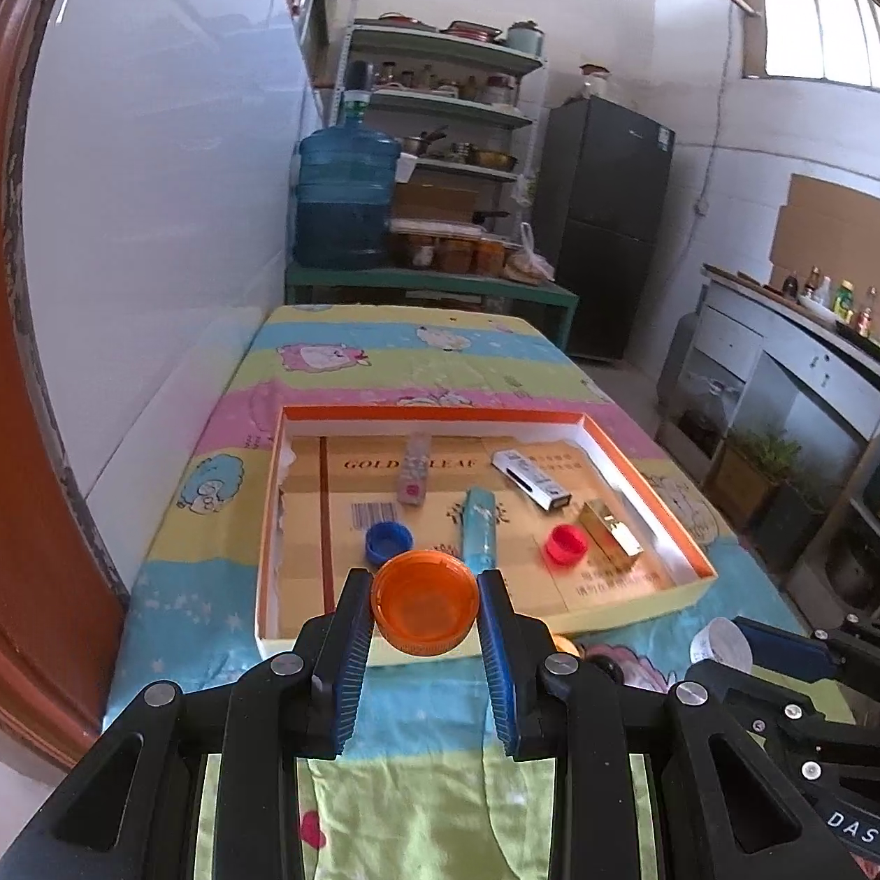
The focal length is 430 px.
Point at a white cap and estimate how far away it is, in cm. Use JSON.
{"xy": [723, 642], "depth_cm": 13.4}
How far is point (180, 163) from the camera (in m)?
0.23
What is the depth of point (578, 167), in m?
1.61
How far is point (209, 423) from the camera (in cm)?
38.8
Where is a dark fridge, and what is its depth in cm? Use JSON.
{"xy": [604, 222], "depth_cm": 180.2}
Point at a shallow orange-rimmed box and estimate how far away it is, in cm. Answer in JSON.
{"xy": [518, 539], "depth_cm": 30.7}
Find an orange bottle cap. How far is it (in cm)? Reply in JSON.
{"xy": [424, 601], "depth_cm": 12.3}
